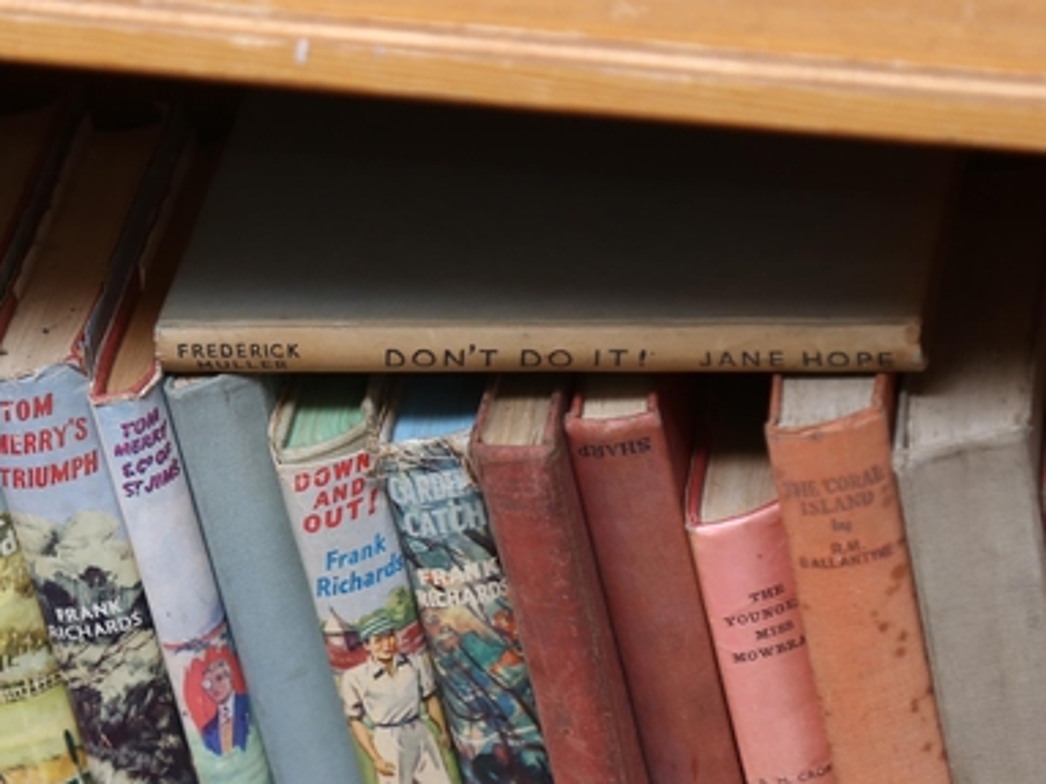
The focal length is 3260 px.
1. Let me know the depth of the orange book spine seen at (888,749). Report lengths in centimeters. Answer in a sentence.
From the lens, the orange book spine seen at (888,749) is about 87.6 centimeters away.
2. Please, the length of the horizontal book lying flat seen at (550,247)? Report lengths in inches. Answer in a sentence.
The object referred to as the horizontal book lying flat seen at (550,247) is roughly 8.0 inches long.
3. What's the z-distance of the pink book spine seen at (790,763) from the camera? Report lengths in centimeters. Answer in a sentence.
The pink book spine seen at (790,763) sits 91.2 centimeters from the camera.
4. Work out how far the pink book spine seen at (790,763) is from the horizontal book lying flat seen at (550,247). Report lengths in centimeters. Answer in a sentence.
The actual distance between the pink book spine seen at (790,763) and the horizontal book lying flat seen at (550,247) is close to 16.0 centimeters.
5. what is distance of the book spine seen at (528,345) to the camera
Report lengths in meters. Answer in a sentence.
The range from the camera to the book spine seen at (528,345) is 0.860 meters.
